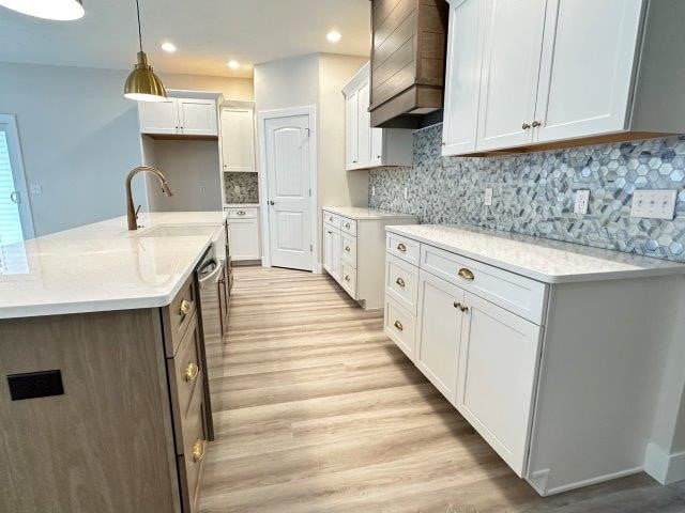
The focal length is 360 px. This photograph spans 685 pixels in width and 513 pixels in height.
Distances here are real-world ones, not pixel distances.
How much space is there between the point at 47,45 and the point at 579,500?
604 centimetres

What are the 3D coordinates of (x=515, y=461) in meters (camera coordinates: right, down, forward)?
(0.64, 0.75, 1.31)

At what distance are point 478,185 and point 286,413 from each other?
6.00 ft

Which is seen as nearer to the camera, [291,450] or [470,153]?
[291,450]

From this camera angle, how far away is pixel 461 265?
5.23 ft

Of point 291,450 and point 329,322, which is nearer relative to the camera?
point 291,450

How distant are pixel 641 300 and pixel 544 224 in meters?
0.69

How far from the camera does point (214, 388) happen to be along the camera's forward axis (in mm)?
1733

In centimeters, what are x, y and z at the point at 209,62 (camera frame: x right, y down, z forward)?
(-171, -250, 457)

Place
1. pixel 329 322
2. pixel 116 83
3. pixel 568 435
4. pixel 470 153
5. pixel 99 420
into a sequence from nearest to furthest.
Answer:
1. pixel 99 420
2. pixel 568 435
3. pixel 470 153
4. pixel 329 322
5. pixel 116 83

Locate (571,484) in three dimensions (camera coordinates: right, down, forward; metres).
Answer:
(0.88, 0.88, 1.37)

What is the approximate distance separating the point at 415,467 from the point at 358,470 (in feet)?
0.81

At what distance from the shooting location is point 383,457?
156cm

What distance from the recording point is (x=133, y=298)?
2.77 feet

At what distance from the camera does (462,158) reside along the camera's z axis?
8.24ft

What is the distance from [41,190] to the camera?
194 inches

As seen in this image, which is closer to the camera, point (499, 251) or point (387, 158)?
point (499, 251)

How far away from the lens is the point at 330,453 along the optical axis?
1.59 metres

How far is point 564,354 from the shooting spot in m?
1.21

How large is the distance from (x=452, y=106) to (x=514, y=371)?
5.02 feet

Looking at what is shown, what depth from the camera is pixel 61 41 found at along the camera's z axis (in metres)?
3.93

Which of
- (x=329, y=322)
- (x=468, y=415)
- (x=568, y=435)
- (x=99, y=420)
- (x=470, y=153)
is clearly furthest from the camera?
(x=329, y=322)

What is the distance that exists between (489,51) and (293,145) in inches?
123
